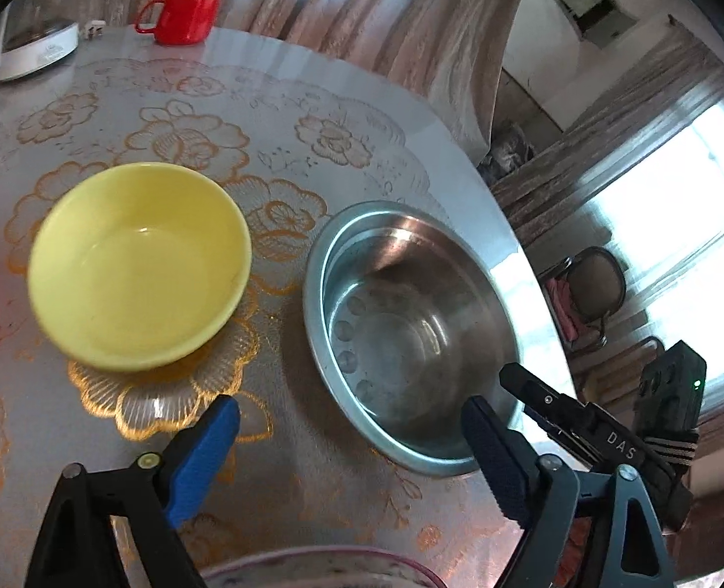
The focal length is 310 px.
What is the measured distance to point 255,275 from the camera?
0.597 ft

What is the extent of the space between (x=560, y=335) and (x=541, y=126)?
1768mm

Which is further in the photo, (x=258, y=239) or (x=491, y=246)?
(x=491, y=246)

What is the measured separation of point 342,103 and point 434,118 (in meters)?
0.27

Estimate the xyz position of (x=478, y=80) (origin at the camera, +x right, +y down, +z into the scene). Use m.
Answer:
(0.683, -1.237, 1.347)

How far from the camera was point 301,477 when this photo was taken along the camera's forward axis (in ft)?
0.46

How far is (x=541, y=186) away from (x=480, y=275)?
87.83 inches

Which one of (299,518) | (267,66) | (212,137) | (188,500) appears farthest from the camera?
(267,66)

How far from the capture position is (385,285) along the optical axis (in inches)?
8.90

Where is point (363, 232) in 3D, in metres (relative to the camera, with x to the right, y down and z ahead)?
(0.001, -0.038, 0.186)

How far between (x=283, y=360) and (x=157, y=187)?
0.13 metres

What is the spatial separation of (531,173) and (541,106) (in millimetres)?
735

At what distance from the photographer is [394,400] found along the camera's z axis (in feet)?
0.64

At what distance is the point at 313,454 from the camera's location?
0.490 ft

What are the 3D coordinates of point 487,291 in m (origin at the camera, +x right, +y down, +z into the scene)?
(0.096, -0.003, 0.221)

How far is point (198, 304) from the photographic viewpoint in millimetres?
146

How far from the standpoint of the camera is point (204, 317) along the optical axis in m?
0.13

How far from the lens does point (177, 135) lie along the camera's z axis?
0.20 metres

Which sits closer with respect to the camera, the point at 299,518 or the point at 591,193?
the point at 299,518

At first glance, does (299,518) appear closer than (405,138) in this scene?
Yes

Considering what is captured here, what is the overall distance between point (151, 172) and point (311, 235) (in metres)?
0.12

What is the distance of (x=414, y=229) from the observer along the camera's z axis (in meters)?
0.21

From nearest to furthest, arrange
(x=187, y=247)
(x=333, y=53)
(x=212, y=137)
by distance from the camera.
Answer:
(x=187, y=247) < (x=212, y=137) < (x=333, y=53)
